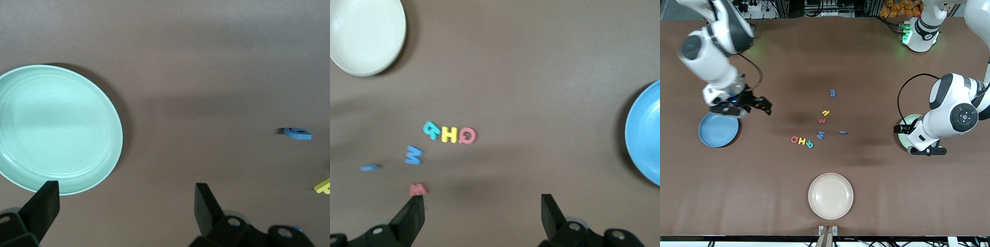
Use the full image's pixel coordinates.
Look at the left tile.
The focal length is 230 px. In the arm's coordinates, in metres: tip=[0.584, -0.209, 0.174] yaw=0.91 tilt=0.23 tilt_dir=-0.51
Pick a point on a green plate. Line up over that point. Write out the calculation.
Green plate: at (50, 127)
Spot straight below the gripper: (129, 110)
Offset right in the image ≈ -0.117 m
Offset up in the image ≈ -0.022 m
Image right, in the arm's axes = (cos(yaw), sin(yaw)) = (cos(0.91), sin(0.91)) = (0.614, 0.790)
Image up, in the arm's axes = (-sin(yaw), cos(yaw)) = (-0.790, 0.614)
Move = offset right · image right + offset up · image up = -0.117 · (0.614, 0.790) + (-0.022) · (-0.790, 0.614) = (-0.054, -0.106) m
New position = tip + move = (0.584, -0.209) + (-0.054, -0.106) = (0.530, -0.315) m
Distance to move = √((-0.054)² + (-0.106)²) = 0.119 m
Lined up before the move (within 0.02 m)? 0.119 ≥ 0.02, so no
